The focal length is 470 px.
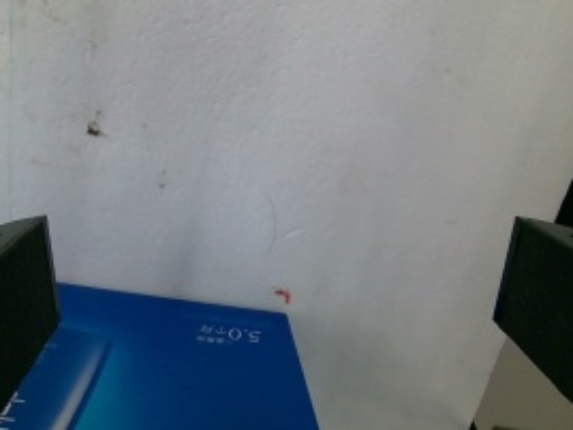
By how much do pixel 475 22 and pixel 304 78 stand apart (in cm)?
8.6

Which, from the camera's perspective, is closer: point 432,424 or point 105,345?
point 105,345

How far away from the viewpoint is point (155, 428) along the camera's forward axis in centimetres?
16.2

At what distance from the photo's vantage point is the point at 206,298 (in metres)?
0.258

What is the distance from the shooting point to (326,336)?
0.919 ft

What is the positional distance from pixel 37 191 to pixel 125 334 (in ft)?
0.283

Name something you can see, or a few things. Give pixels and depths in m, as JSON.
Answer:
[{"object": "box", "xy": [157, 392], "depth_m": 0.180}]

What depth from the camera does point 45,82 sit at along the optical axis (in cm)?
20.9

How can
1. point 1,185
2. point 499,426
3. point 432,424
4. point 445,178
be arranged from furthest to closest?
point 499,426
point 432,424
point 445,178
point 1,185

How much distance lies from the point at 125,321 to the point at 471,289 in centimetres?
19.9

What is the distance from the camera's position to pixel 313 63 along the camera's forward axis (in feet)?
0.748

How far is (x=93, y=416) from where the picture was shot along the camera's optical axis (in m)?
0.160

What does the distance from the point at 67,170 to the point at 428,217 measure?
19.4 centimetres

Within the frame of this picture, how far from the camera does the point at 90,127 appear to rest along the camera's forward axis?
8.62 inches

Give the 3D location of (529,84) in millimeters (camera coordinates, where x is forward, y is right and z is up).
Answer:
(251, 122, 66)

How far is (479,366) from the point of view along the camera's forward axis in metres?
0.308

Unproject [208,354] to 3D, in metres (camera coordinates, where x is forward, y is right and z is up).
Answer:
(0.213, -0.037, -0.065)

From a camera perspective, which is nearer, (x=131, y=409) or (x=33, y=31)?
(x=131, y=409)
